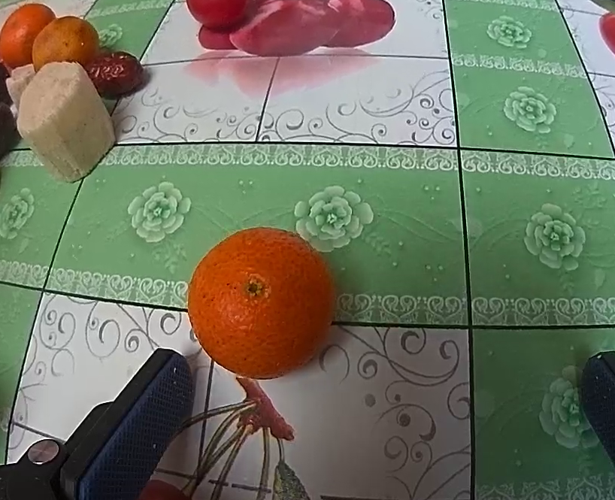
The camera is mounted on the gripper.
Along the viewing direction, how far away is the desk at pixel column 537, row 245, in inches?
Looks like 4.7 inches.
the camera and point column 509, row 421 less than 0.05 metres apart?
no
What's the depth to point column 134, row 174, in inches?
I'd say 6.0 inches.
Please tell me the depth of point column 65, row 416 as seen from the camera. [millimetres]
Maybe 115 millimetres.
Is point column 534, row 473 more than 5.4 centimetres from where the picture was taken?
yes
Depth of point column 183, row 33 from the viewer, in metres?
Estimated at 0.189 metres.
